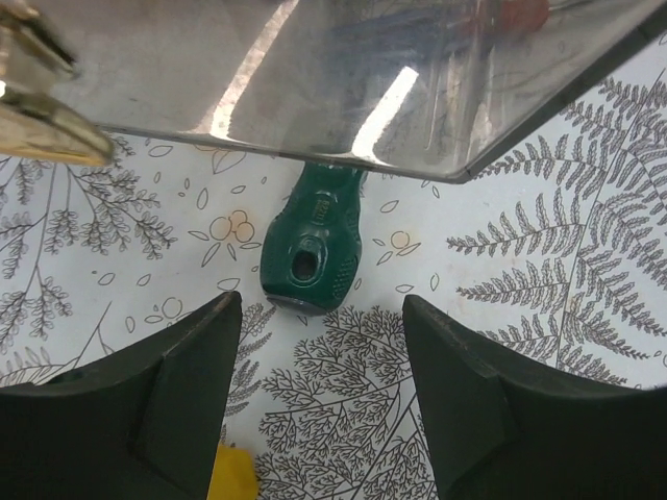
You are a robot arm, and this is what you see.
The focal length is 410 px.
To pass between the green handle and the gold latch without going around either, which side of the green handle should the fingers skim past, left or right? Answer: Left.
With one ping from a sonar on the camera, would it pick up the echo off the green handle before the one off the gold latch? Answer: No.
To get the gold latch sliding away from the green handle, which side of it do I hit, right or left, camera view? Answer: Right.
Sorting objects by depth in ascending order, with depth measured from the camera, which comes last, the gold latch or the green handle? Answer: The green handle.
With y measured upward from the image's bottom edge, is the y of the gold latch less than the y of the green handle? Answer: No.
